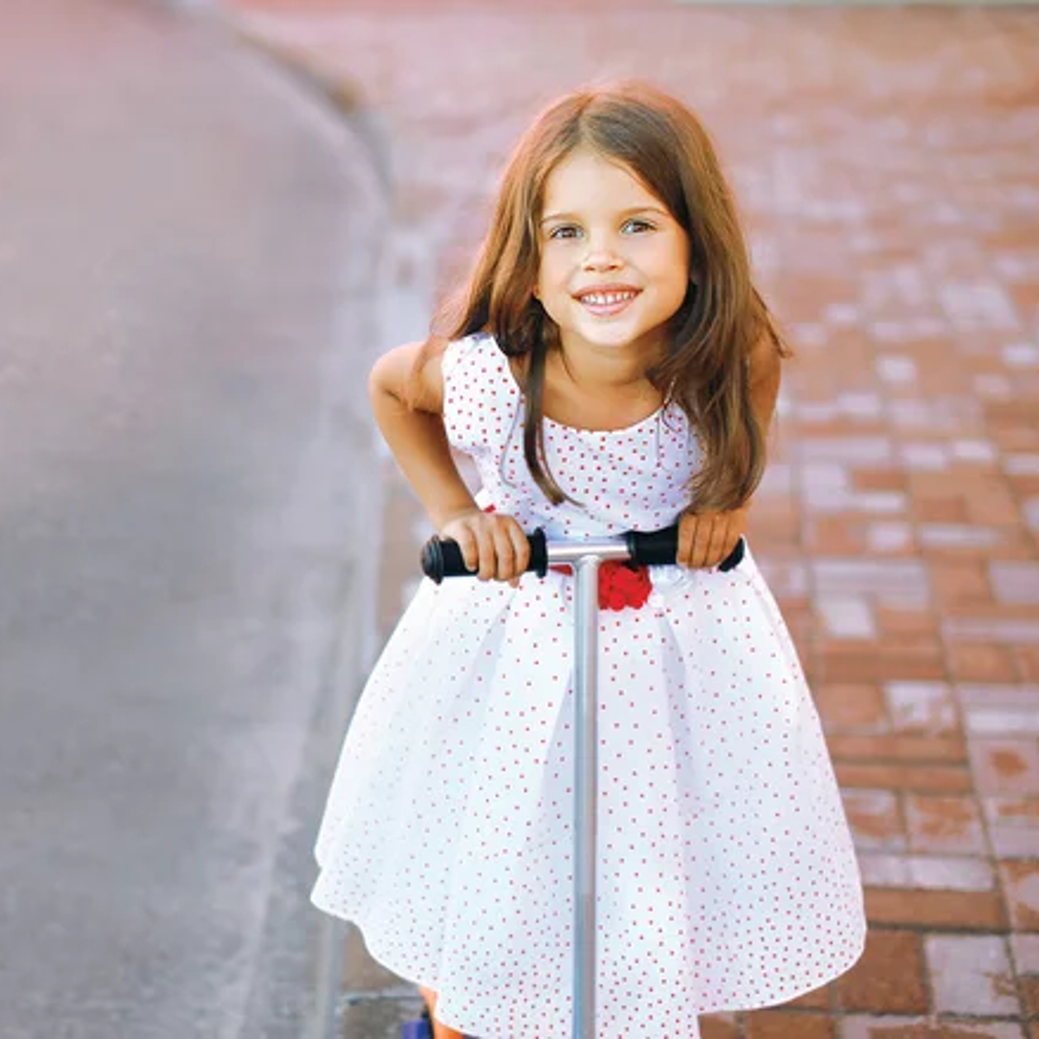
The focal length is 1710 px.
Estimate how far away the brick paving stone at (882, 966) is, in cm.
269.3
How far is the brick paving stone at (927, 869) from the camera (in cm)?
292.4
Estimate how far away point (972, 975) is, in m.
2.699
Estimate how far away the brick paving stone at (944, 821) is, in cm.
303.3
